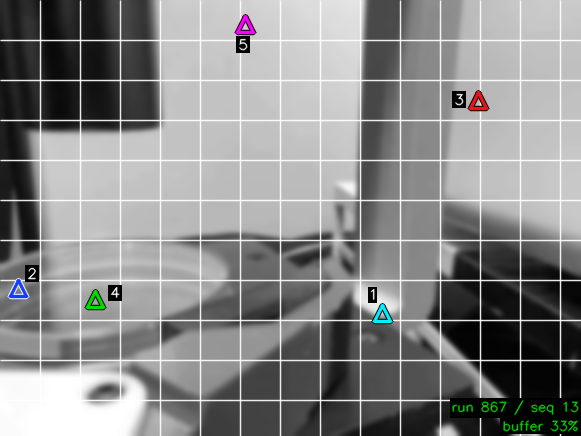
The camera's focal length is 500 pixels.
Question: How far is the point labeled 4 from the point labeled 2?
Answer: The distance is about 28 millimetres.

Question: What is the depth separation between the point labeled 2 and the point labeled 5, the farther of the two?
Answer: That's about 851 millimetres.

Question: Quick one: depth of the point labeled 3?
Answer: Roughly 335 millimetres.

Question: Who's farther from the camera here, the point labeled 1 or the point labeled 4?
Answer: It would be the point labeled 1.

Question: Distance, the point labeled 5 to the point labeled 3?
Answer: Around 788 millimetres, point to point.

